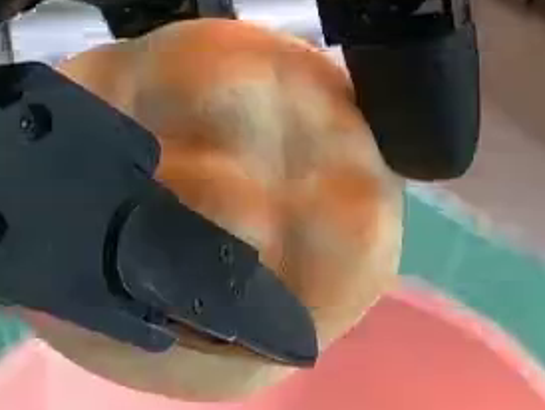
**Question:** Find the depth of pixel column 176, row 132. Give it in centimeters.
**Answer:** roughly 14.5 centimeters

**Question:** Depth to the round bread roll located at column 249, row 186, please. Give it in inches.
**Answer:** roughly 5.8 inches

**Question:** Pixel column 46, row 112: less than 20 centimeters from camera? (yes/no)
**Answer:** yes

